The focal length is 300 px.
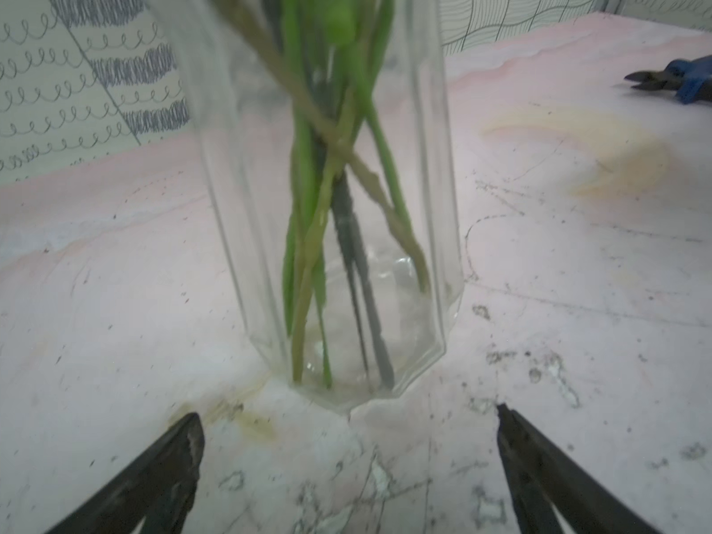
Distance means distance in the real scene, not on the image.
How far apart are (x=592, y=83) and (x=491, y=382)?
14.93 inches

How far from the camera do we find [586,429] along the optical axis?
0.455 feet

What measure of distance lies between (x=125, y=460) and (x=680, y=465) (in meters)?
0.25

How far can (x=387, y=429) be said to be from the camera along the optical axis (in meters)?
0.15

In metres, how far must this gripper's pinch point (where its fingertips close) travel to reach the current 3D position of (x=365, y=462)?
0.06

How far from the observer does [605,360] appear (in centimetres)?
15.6

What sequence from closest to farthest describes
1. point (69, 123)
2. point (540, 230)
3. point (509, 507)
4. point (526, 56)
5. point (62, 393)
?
point (509, 507) → point (62, 393) → point (540, 230) → point (69, 123) → point (526, 56)

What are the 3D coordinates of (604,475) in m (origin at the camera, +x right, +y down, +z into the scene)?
(0.103, 0.081, 0.128)

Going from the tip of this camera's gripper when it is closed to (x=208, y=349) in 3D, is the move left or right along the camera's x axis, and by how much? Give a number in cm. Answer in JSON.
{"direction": "left", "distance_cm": 8.8}

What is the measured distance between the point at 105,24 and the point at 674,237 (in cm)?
54.7

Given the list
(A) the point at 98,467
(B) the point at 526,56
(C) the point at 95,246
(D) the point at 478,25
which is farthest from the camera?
(D) the point at 478,25

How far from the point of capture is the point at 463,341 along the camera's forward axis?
16.9 centimetres

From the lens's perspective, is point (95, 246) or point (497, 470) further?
point (95, 246)

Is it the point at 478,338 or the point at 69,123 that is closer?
the point at 478,338

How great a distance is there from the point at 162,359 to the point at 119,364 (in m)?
0.03

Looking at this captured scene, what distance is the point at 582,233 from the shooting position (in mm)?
210

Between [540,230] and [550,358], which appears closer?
[550,358]

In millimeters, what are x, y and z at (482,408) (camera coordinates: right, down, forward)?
(61, 64, 148)

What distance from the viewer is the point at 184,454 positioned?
0.09m

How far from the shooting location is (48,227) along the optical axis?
0.28 metres

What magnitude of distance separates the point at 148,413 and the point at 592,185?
0.34 metres

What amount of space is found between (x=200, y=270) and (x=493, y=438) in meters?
0.21

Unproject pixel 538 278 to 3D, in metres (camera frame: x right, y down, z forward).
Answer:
(0.114, 0.007, 0.191)

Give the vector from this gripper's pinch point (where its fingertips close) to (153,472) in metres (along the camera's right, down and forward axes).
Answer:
(-0.047, -0.002, -0.024)

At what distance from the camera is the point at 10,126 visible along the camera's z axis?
0.34 m

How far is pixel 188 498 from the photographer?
0.288 feet

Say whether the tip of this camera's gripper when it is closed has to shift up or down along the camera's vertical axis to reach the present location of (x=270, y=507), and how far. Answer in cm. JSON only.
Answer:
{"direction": "down", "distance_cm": 4.9}
